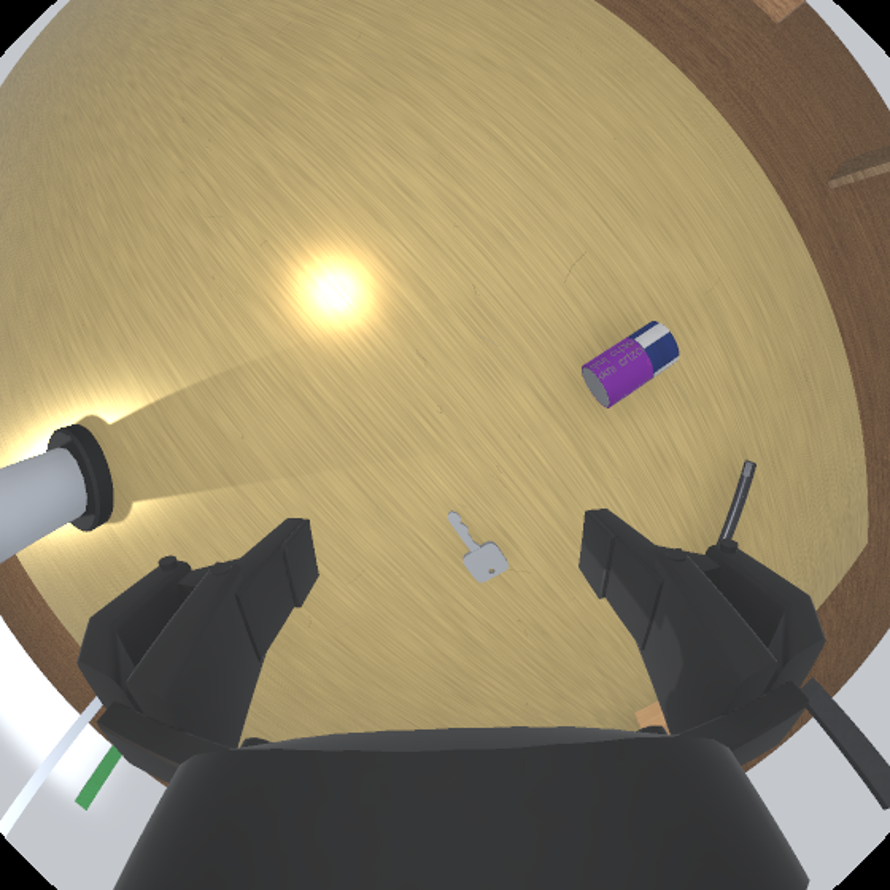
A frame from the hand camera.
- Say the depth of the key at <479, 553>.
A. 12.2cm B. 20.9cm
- B
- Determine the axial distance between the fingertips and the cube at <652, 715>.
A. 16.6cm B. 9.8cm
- B
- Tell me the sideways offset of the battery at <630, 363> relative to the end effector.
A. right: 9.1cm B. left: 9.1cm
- A
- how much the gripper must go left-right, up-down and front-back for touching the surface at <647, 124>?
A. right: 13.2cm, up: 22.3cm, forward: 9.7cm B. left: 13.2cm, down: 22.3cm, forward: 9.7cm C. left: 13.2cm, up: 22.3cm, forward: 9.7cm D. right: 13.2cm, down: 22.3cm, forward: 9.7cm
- A
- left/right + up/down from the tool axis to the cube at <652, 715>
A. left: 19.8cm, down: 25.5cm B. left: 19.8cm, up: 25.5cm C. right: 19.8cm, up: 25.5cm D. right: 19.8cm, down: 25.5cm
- D
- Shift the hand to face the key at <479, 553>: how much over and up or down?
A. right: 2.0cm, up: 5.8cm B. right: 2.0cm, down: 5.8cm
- B
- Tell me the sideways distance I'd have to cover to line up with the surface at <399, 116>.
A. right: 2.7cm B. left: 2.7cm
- B
